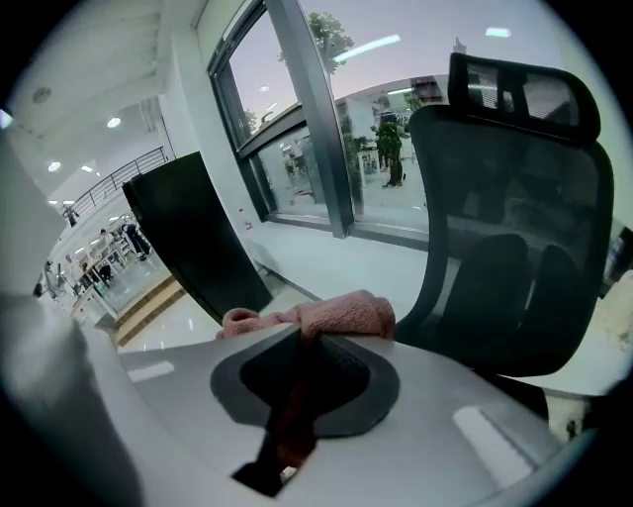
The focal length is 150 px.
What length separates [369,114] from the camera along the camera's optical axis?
466mm

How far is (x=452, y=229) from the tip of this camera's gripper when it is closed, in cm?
30.7

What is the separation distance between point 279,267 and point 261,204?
2.333ft

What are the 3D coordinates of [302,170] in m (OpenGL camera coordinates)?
(-0.081, 0.520, -0.918)

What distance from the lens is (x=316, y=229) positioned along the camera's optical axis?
1.021 metres

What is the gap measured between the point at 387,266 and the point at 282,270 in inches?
29.94

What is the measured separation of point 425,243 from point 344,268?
1.233 feet

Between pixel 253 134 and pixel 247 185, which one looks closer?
pixel 253 134

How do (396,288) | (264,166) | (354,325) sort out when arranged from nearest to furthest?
(354,325)
(396,288)
(264,166)

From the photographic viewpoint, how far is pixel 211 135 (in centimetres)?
91.8

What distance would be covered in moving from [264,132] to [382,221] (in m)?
0.898

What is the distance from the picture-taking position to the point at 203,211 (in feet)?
2.099

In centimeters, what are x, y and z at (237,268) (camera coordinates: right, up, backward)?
(-47.0, -11.8, -85.5)

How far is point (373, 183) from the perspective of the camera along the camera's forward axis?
65.8 cm

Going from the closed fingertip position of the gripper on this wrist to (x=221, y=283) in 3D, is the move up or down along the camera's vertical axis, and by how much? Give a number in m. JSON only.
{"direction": "down", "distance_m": 0.148}

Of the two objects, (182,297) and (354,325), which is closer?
(354,325)

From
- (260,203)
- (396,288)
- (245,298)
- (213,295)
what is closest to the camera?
(396,288)

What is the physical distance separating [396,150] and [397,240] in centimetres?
39.6

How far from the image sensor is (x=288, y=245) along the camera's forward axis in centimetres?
95.5

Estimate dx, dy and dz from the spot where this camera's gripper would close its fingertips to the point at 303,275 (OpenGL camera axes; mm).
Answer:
(-62, -105, -786)

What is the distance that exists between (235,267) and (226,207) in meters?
0.651

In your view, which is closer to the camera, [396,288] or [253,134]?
[396,288]

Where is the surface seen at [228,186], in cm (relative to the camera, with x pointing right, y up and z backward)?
(-75.2, 55.3, -115.6)

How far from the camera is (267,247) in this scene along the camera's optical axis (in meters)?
1.019

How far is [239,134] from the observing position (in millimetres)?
1000

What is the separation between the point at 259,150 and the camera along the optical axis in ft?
3.382

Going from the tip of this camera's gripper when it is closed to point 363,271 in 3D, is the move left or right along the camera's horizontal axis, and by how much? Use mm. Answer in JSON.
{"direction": "right", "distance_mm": 212}
